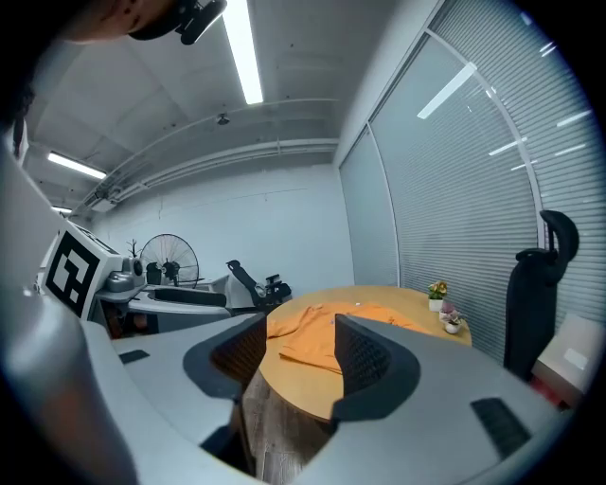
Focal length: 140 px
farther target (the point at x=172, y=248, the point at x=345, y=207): the point at x=345, y=207
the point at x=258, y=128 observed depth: 223 cm
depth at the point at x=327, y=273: 237 cm
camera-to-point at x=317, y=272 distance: 239 cm
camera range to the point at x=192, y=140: 209 cm
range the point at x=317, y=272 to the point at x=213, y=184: 259 cm
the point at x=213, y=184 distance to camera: 244 cm
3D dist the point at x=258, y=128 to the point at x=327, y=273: 299 cm
